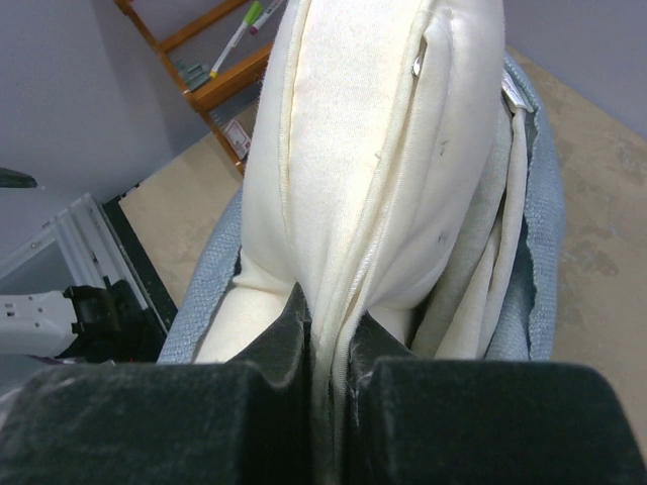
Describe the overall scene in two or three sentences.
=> Black gripper fingers are pinching a bunched piece of cream fabric, with pale blue fabric around it. Behind it are a mottled beige surface and plain greyish walls. An orange-brown rack with pens stands at the upper left, and some white and black equipment is at the left edge.
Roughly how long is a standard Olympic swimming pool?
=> A standard Olympic swimming pool is 50 metres long.
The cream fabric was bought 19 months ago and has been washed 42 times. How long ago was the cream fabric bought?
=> The cream fabric was bought 19 months ago.
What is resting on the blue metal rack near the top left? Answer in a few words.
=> The rack is orange-brown, not blue; it holds markers.
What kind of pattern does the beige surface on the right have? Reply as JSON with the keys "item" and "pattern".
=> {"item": "beige surface", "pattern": "mottled with darker brownish patches"}
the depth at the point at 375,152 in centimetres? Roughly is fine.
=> 10 centimetres
